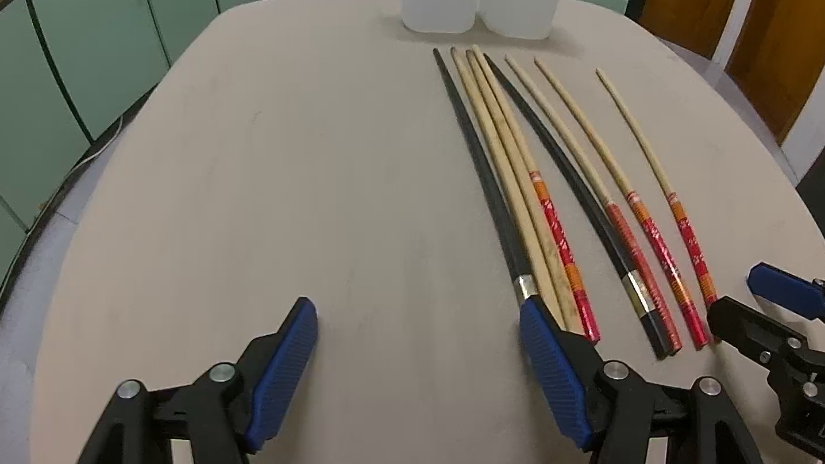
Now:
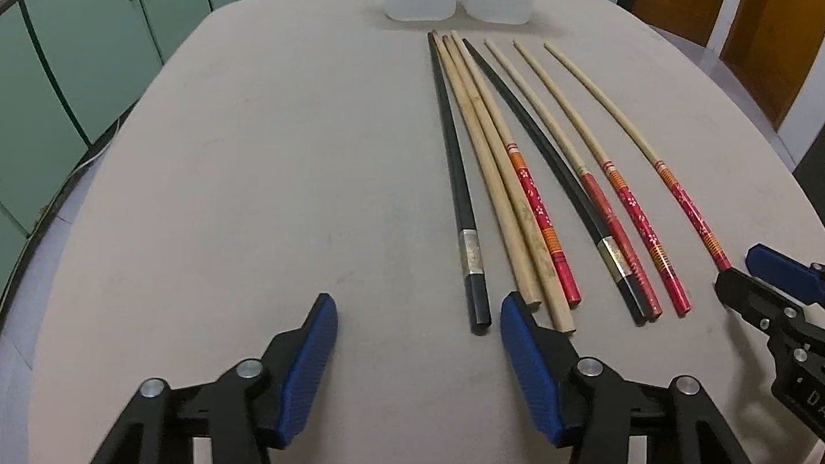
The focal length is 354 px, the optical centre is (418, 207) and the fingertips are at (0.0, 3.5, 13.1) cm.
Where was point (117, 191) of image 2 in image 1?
[117, 203]
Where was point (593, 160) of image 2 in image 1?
[618, 190]
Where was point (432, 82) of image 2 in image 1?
[453, 101]
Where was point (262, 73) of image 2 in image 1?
[271, 83]
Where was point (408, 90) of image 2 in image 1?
[428, 109]
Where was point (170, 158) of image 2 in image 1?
[174, 171]
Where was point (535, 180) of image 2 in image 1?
[558, 212]
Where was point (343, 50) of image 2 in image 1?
[357, 61]
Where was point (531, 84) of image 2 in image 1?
[555, 107]
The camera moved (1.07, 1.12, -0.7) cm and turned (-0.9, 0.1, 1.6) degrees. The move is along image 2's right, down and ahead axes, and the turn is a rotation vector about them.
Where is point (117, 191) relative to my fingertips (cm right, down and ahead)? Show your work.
In image 1: (117, 203)
Lens distortion: too large to triangulate
Depth by eye ≈ 16.3 cm
Right of the camera ≈ -19.1 cm
Down from the camera ≈ -1.0 cm
From the fingertips = (right, down, depth) − fingertips = (-19.1, -1.0, 16.3) − (0.0, 3.5, 13.1) = (-19.1, -4.5, 3.2) cm
Between the fingers? no
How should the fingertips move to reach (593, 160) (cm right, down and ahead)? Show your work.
In image 1: (618, 190)
Lens distortion: too large to triangulate
Depth by eye ≈ 17.9 cm
Right of the camera ≈ 9.8 cm
Down from the camera ≈ -2.6 cm
From the fingertips = (right, down, depth) − fingertips = (9.8, -2.6, 17.9) − (0.0, 3.5, 13.1) = (9.8, -6.1, 4.8) cm
Between the fingers? no
